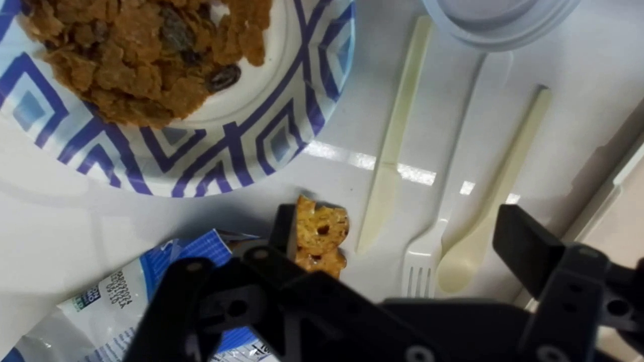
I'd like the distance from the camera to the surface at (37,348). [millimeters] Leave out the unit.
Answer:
212
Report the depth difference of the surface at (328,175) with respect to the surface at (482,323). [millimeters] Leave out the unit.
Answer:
131
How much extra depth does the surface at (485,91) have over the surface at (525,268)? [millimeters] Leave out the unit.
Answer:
75
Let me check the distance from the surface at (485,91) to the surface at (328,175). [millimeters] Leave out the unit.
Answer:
102
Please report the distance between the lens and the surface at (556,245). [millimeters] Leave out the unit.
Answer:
125
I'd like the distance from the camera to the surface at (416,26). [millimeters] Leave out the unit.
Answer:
190
